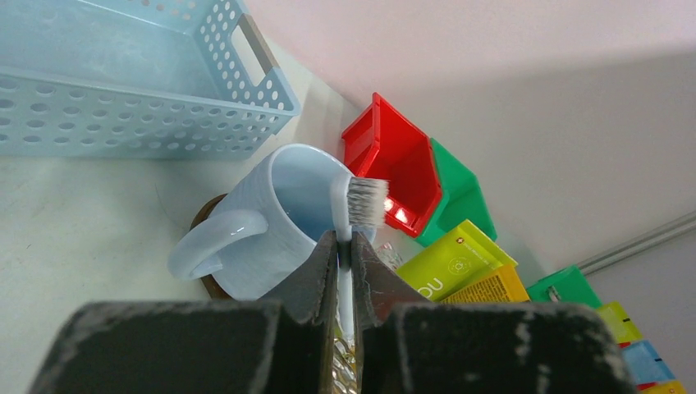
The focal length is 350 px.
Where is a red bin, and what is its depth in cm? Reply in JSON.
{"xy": [387, 153], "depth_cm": 57.7}
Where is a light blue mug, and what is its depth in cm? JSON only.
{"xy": [252, 242], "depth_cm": 21.5}
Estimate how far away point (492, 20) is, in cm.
55.0
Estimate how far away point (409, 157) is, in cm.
57.0
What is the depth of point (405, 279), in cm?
22.8
